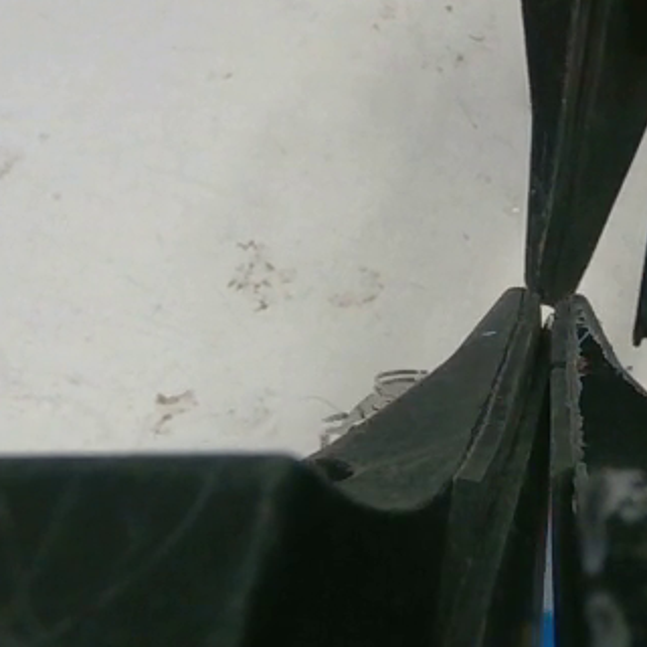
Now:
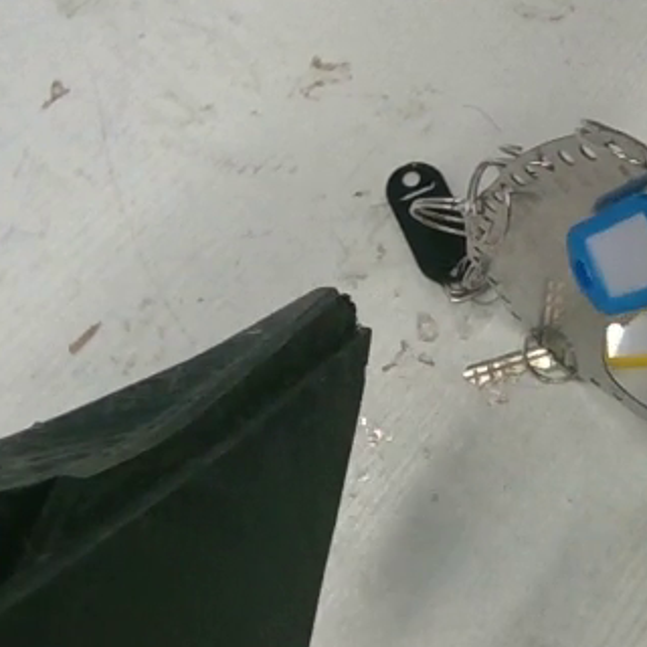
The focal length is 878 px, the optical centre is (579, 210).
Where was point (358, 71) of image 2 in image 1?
[202, 396]
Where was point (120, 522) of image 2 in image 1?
on the gripper
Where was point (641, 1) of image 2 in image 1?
[439, 263]
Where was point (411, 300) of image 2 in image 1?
hidden
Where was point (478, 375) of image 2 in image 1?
hidden
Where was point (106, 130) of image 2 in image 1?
out of view
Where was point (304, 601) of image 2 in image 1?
on the gripper
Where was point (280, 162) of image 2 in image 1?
hidden
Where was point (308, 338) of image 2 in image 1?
on the gripper
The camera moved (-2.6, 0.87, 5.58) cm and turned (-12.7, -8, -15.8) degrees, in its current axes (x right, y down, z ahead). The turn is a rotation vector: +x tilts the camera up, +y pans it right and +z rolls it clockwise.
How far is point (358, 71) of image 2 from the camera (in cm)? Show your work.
In image 1: (202, 396)
Lens distortion: small
Corrected for the turn = (202, 396) rotated by (12.7, 8, 15.8) degrees = (334, 110)
Disparity in y = 110 - 71 = 39 px
Pixels from centre = 110 - 210 = -100 px
Depth = (focal length * move down - pixels from centre * move ahead) / disparity = (878 * 0.87 - (-100) * 5.58) / 39 = (763.86 - (-558)) / 39 = 1321.86 / 39 = 33.9 cm
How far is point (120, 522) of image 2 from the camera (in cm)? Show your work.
In image 1: it moves with the camera, so can't triangulate
Depth ≈ 7.3 cm
